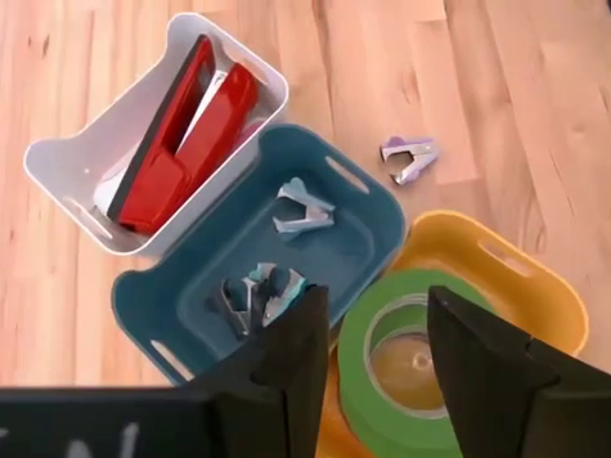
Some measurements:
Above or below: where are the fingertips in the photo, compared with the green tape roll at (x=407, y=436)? Above
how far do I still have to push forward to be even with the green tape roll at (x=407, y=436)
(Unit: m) 0.113 metres
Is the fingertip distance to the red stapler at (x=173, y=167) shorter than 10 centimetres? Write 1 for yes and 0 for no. 0
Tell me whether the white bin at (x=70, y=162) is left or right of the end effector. Left
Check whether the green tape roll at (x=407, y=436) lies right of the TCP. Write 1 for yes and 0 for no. 1
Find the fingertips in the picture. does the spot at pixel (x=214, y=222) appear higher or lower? Higher
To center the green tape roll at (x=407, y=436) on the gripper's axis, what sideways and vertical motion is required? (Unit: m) 0.031 metres to the right, 0.160 metres down
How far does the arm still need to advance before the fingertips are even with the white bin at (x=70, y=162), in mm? 265 millimetres
